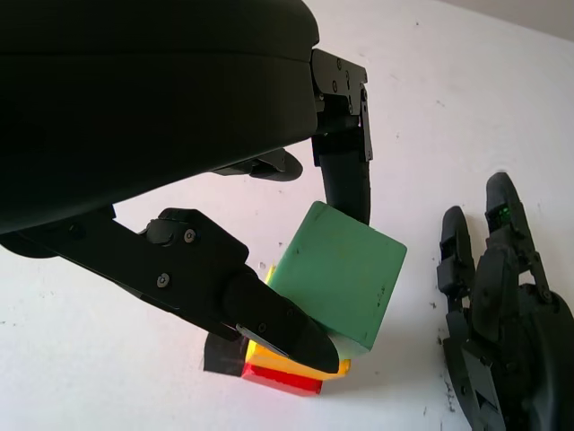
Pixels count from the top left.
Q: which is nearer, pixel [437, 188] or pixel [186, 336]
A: Pixel [186, 336]
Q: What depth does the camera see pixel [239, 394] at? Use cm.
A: 23.1 cm
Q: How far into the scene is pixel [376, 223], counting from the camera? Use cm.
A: 29.7 cm
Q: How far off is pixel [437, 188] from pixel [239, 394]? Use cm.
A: 23.9 cm
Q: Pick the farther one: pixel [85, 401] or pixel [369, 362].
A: Pixel [369, 362]
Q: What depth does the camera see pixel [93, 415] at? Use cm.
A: 21.3 cm
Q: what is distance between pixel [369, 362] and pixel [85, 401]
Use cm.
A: 18.9 cm
